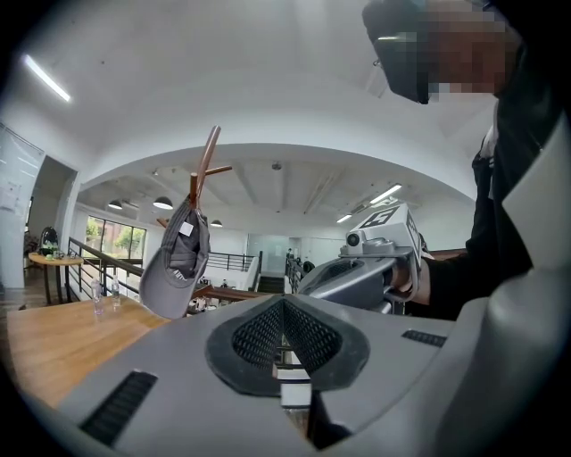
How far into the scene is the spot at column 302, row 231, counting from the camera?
Somewhere near 7084 mm.
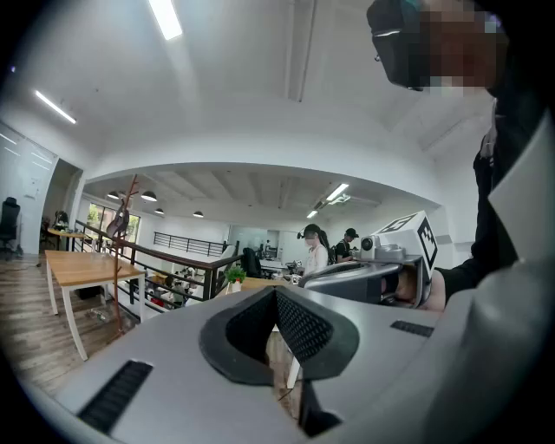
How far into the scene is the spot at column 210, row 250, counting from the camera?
Somewhere near 7379 mm.
